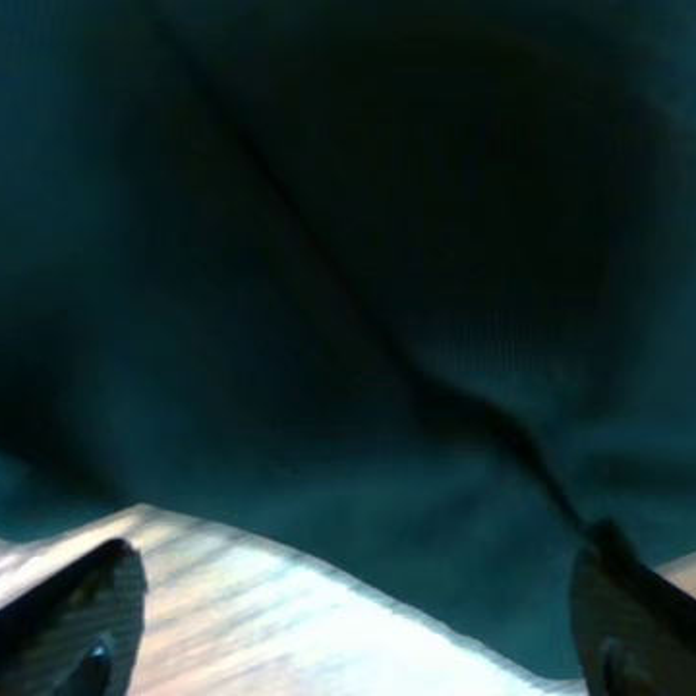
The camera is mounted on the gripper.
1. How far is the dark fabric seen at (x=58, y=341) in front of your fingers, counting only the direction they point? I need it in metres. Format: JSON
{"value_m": 0.040}
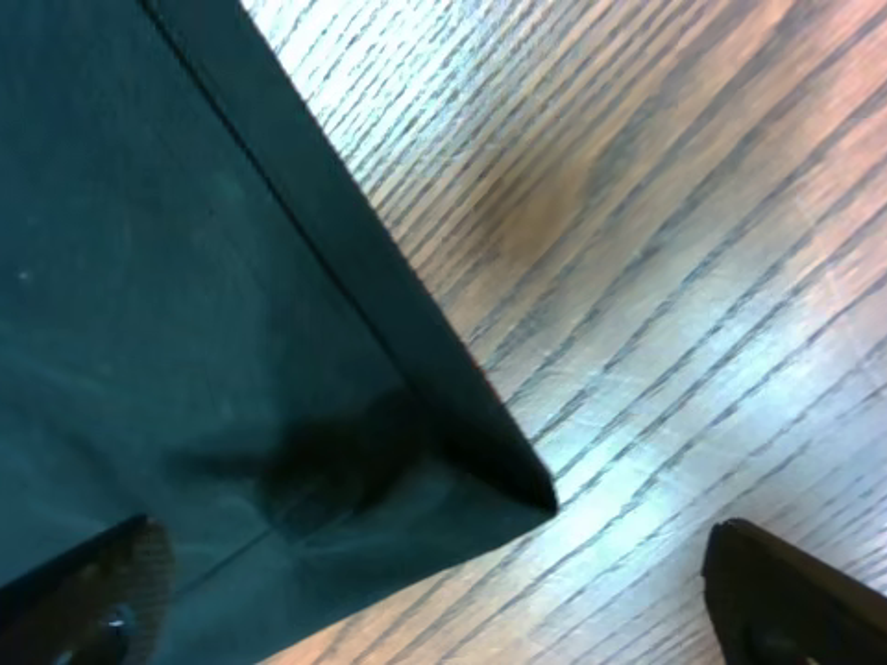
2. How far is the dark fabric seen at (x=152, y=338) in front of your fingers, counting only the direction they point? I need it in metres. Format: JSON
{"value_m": 0.060}
